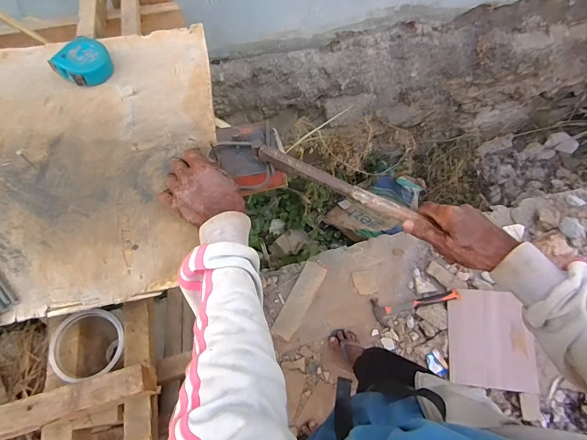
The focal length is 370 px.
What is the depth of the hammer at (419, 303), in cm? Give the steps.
Edges: (372, 307), (459, 298)
True size across the line of sight ≈ 35.0 cm
Size in pixels = √((459 − 372)² + (307 − 298)²) = 87 px
Distance = focal length × true size / size in pixels = 370 × 35.0 / 87 = 148.9 cm
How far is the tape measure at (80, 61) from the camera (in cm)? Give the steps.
Edges: (66, 79), (104, 45)
True size across the line of sight ≈ 8.9 cm
Size in pixels = √((104 − 66)² + (79 − 45)²) = 51 px
Distance = focal length × true size / size in pixels = 370 × 8.9 / 51 = 64.6 cm
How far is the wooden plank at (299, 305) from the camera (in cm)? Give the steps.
Edges: (319, 263), (279, 336)
True size across the line of sight ≈ 33.9 cm
Size in pixels = √((319 − 279)² + (336 − 263)²) = 83 px
Distance = focal length × true size / size in pixels = 370 × 33.9 / 83 = 151.1 cm
